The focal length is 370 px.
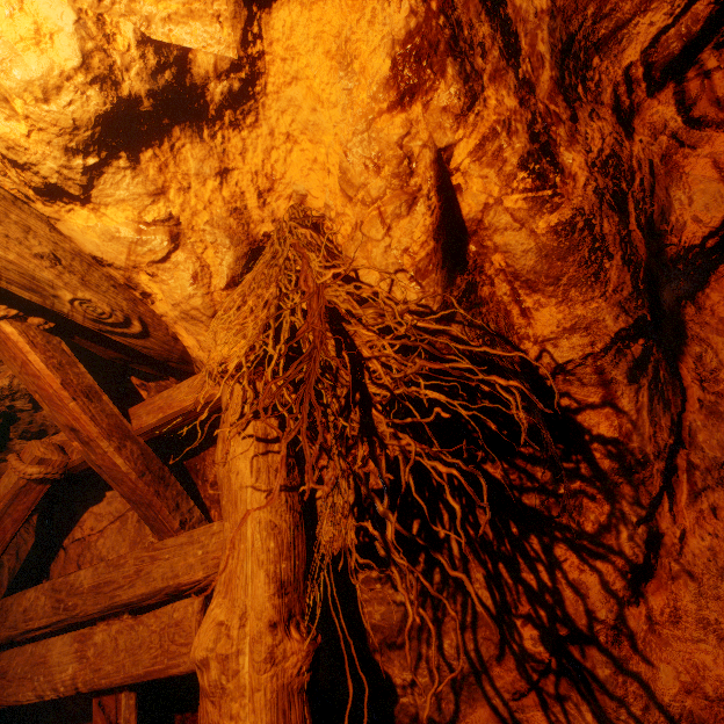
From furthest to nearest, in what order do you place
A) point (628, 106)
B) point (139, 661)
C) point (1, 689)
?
point (1, 689) → point (139, 661) → point (628, 106)

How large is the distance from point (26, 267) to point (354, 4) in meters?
1.33

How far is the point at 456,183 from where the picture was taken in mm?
1262

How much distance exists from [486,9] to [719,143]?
903 millimetres

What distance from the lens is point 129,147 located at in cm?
121

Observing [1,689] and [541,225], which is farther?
[1,689]

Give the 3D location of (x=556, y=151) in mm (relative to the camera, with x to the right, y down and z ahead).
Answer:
(611, -662, 1168)

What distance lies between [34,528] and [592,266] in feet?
11.8

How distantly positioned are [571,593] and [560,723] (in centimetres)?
42

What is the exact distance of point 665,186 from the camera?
1.34 metres

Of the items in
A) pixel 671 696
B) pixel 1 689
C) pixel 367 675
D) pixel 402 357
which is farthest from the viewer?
pixel 1 689

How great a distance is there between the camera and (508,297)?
136 cm

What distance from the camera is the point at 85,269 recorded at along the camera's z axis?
1.46 meters

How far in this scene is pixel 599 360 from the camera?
1180 millimetres

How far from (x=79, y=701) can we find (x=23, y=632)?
20.7 inches

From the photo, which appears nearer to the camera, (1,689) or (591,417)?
(591,417)

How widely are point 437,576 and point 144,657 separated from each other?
1.28m

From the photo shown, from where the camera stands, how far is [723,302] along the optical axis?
1.34 metres

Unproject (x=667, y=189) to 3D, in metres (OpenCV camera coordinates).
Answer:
(1.10, -0.62, 1.34)

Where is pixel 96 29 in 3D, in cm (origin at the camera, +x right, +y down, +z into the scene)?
(-77, -97, 108)

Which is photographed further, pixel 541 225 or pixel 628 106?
pixel 628 106

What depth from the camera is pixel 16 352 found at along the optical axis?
1614 millimetres

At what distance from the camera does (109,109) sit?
45.4 inches
